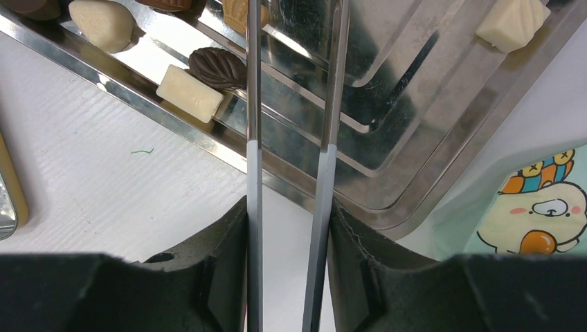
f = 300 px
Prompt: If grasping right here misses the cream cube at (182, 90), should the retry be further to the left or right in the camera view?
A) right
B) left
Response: B)

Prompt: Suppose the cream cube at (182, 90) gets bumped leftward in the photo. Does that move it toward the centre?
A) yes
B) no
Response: B)

